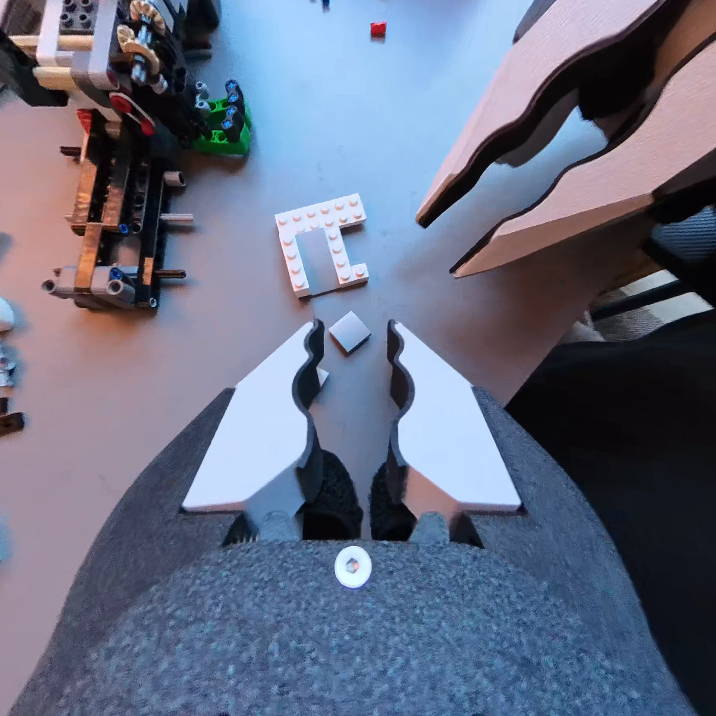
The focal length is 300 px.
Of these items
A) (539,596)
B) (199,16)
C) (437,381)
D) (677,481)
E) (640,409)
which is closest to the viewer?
(539,596)

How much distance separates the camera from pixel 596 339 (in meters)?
0.329

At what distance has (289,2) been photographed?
0.628 ft

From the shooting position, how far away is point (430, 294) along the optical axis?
0.165 metres

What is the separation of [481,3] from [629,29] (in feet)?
0.534

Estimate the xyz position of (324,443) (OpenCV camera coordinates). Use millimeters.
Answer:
(-17, 44, 154)

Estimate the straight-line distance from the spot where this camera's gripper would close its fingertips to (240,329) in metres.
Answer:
0.064

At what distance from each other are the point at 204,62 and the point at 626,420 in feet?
1.010

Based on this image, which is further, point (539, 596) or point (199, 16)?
point (199, 16)

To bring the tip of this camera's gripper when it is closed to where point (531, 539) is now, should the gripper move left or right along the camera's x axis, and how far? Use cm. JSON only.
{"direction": "right", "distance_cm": 3.3}

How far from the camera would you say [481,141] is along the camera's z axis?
113 millimetres

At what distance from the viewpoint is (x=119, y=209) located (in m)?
0.147

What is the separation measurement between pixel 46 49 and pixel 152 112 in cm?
3.9

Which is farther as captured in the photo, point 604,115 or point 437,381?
point 604,115

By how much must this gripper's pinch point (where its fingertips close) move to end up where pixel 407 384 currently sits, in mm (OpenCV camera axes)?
(16, 23, -54)

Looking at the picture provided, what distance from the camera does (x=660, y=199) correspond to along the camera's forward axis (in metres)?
0.094

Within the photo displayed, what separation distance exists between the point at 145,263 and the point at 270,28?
170 millimetres

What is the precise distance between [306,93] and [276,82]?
20 millimetres

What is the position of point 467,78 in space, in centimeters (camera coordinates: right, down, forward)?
(6.7, -17.1, 18.4)

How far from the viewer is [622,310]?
25.37 inches

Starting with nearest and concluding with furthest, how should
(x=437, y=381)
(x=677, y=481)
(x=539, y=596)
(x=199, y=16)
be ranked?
(x=539, y=596), (x=437, y=381), (x=677, y=481), (x=199, y=16)

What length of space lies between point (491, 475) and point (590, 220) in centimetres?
9.5

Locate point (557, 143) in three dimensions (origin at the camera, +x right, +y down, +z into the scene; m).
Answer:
(0.119, -0.127, 0.178)

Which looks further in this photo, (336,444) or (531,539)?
(336,444)

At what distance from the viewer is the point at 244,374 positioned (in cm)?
15.9

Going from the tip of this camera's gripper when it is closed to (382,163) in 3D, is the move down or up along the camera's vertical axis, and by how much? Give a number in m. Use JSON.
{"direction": "up", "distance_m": 0.099}

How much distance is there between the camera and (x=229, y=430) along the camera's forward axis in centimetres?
7.9
